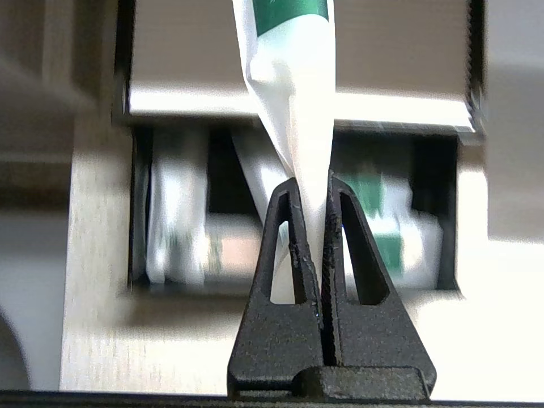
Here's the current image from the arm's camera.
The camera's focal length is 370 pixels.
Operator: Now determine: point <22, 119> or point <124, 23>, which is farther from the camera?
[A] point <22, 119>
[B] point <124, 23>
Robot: [A]
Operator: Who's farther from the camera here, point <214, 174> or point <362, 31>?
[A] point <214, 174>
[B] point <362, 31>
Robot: [A]
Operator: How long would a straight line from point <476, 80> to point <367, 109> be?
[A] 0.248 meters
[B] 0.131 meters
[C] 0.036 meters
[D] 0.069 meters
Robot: [D]
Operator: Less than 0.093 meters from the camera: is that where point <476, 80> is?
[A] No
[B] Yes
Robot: [A]
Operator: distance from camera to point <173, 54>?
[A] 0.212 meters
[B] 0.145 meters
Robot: [A]
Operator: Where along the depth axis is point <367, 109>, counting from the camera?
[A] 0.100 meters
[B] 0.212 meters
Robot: [B]
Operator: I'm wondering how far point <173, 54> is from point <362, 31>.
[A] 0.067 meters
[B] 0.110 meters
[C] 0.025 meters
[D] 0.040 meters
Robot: [B]
